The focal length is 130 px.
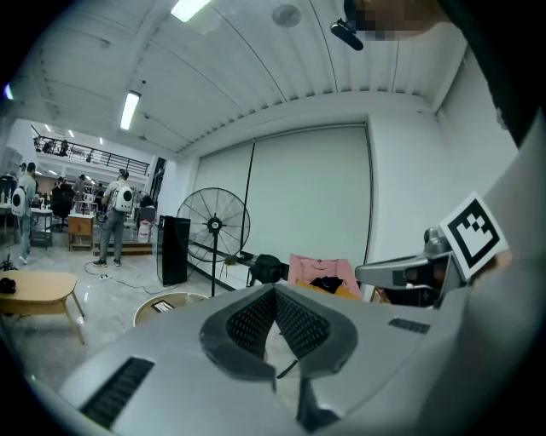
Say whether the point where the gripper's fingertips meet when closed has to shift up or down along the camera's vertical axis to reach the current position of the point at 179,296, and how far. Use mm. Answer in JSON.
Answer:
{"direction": "down", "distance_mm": 635}

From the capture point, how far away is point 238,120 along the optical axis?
2.061 meters

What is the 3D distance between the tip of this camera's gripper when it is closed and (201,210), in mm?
1417

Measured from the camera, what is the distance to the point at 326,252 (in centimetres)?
149.1

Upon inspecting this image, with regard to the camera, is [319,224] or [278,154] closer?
[319,224]

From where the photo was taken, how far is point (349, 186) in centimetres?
141.1

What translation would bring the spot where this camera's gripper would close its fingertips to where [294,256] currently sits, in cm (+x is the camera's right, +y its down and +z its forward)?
(22.2, 34.2, 116.9)

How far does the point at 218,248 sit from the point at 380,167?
2000 mm

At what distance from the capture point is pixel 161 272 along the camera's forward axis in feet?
5.078

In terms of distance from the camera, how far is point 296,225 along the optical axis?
1.702m

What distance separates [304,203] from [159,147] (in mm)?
4446

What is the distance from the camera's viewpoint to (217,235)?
1.359m

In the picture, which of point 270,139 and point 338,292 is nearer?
point 338,292

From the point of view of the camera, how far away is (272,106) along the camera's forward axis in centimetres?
169.8

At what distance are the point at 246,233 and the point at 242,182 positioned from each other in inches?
46.81

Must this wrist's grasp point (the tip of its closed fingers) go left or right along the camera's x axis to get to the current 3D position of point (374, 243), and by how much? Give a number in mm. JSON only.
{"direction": "right", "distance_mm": 1043}

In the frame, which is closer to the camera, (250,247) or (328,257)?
(328,257)

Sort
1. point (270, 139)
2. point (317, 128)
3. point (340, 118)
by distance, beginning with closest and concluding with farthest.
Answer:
point (340, 118), point (317, 128), point (270, 139)

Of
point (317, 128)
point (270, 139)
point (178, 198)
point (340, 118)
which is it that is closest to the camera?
point (340, 118)

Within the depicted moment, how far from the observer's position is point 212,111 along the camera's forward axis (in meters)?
1.836

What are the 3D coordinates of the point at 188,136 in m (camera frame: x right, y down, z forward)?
(-2.104, -2.051, 2.562)

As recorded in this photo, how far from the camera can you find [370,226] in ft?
4.145

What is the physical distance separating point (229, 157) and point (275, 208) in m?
1.622

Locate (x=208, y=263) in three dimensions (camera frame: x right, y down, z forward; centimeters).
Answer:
(-119.2, 84.9, 219.6)

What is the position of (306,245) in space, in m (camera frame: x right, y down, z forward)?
(0.444, 0.355, 1.615)

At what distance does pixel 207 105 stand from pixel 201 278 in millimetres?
3165

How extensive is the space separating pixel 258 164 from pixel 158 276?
2.647m
